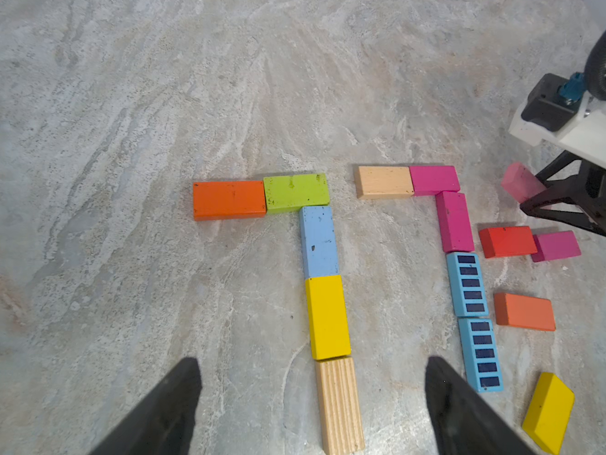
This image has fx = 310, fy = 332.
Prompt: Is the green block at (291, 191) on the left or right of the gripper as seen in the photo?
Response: left

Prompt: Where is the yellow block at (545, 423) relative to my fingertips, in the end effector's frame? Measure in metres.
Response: right 0.211 m / down 0.213 m / forward 0.099 m

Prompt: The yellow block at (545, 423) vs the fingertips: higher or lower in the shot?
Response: lower

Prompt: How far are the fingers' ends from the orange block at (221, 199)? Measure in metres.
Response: about 0.195 m

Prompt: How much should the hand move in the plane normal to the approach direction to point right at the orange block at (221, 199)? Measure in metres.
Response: left 0.080 m / down 0.036 m

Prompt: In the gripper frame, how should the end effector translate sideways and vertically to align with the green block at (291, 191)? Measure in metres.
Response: left 0.021 m / down 0.039 m

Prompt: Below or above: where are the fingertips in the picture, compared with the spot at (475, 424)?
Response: above

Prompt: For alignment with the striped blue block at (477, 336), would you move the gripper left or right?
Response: right

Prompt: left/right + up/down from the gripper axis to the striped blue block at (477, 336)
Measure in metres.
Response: right 0.155 m / down 0.156 m

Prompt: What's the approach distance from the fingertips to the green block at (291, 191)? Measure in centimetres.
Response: about 19.3 cm

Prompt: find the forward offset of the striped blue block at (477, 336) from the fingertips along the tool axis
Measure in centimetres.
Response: about 14.0 cm

